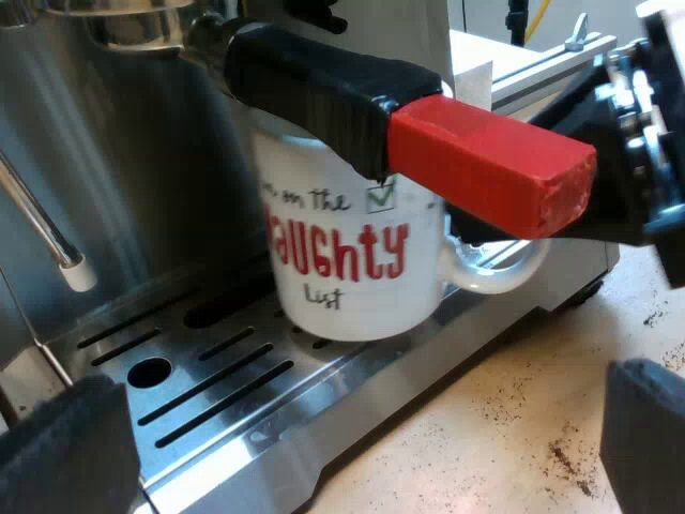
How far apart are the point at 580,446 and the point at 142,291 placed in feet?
0.741

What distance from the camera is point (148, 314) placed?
31.8cm

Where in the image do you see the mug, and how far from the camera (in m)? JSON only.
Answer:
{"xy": [354, 246], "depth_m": 0.243}

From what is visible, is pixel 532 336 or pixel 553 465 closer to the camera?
pixel 553 465

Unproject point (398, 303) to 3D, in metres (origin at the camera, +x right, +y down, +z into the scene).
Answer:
(0.020, 0.013, 0.266)

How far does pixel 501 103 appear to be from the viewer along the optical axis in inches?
23.62

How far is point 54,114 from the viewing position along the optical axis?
271 mm

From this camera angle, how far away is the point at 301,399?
0.270m

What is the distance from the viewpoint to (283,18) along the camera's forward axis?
0.922 ft

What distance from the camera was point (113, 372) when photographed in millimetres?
287

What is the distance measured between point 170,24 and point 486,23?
1199mm

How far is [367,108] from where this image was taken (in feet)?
0.531

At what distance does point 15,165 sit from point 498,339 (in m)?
0.256

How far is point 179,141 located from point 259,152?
0.088 metres

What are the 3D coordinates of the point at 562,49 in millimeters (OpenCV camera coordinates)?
(211, -223, 653)

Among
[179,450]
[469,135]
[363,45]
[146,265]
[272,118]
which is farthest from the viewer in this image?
[363,45]

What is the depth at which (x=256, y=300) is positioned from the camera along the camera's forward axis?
323 millimetres

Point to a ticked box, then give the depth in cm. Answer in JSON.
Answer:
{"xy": [381, 194], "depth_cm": 22.9}

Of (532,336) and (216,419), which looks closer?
(216,419)
